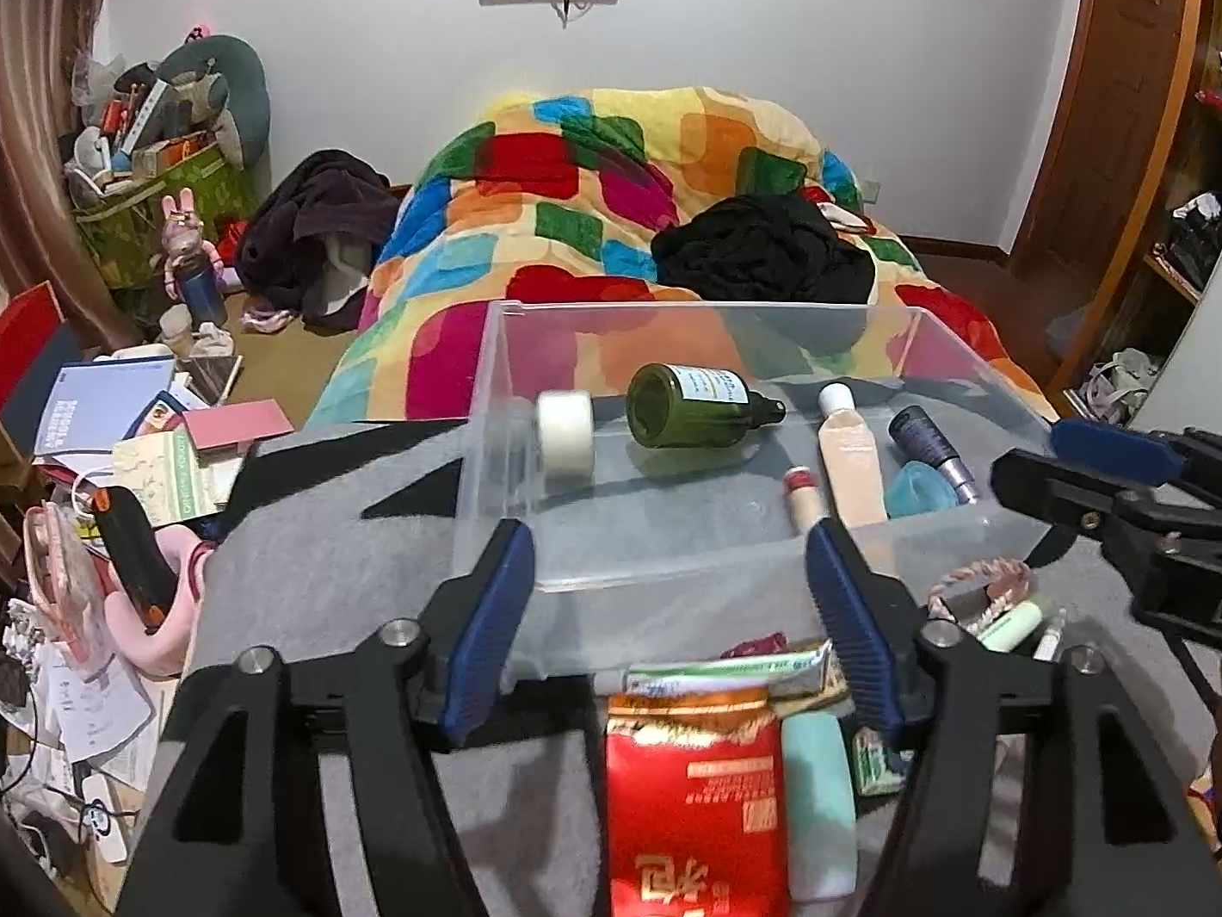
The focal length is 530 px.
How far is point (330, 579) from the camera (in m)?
0.18
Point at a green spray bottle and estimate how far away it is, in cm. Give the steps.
Pixel: (699, 407)
Opposite edges: (705, 368), (705, 449)
Size in pixels = 449 - 368 = 81 px
True size ≈ 4.1 cm
Depth = focal length · true size / size in pixels = 530 · 4.1 / 81 = 26.8 cm
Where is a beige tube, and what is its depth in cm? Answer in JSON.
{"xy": [854, 467], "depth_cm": 26.7}
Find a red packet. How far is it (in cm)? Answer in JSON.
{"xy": [694, 812], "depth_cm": 12.0}
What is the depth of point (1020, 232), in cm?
202.3
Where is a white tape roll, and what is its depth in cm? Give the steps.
Pixel: (565, 435)
Opposite edges: (563, 392), (567, 484)
Size in pixels = √((567 - 563)² + (484 - 392)²) = 92 px
True size ≈ 4.4 cm
Depth = focal length · true size / size in pixels = 530 · 4.4 / 92 = 25.3 cm
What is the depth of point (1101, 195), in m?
1.47
